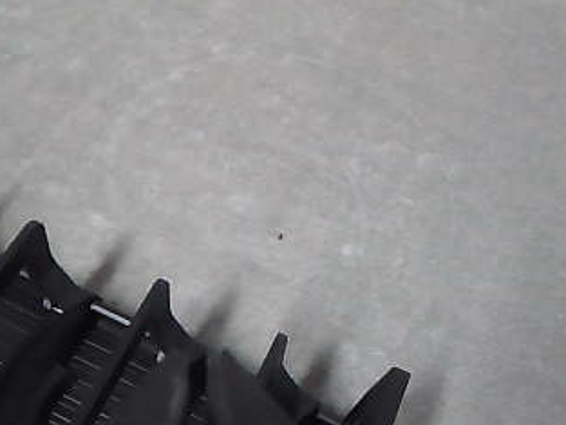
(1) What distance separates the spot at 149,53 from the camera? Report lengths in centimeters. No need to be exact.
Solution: 54 cm.
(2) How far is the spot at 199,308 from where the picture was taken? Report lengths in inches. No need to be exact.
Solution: 17 in.
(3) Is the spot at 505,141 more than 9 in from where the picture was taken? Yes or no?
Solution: Yes.
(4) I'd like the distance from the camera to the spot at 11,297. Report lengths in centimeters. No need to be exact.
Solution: 39 cm.
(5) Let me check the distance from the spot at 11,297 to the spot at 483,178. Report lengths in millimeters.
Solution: 289 mm.
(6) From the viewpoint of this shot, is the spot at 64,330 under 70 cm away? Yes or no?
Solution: Yes.
